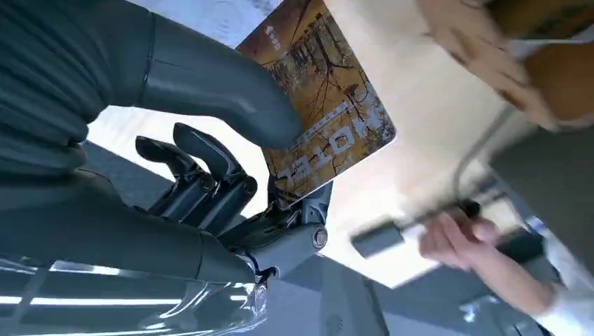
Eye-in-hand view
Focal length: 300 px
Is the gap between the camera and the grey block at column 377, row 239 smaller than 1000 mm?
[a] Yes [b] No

[a] Yes

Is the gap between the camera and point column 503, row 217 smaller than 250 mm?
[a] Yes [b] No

[b] No

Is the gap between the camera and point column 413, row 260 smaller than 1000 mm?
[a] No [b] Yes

[b] Yes

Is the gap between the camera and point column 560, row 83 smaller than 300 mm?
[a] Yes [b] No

[a] Yes

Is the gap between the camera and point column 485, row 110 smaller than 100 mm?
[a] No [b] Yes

[a] No

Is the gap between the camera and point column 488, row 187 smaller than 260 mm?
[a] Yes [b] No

[b] No

